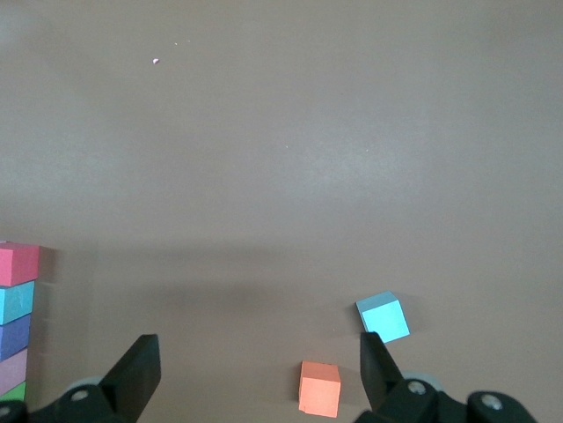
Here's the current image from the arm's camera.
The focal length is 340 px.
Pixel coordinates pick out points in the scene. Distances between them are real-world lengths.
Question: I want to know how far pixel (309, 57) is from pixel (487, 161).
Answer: approximately 13.8 in

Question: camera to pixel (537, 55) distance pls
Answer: approximately 22.2 in

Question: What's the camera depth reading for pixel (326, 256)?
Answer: approximately 23.3 in

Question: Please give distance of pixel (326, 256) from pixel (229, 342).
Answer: approximately 9.1 in

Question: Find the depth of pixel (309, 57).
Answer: approximately 22.7 in

